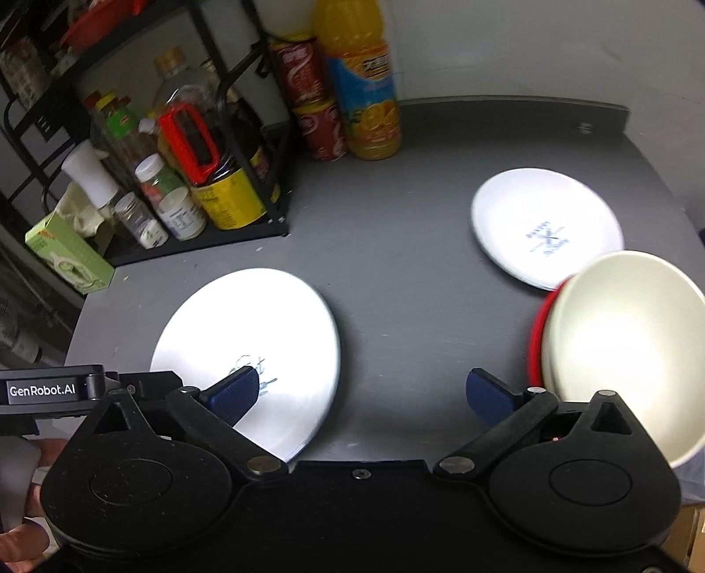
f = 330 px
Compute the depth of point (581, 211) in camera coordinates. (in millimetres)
307 mm.
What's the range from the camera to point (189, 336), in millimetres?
300 mm.
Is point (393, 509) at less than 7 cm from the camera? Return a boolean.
True
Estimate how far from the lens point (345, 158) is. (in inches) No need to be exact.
18 in.
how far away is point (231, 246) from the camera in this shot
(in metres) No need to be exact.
0.40 m.
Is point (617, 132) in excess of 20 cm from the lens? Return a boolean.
True
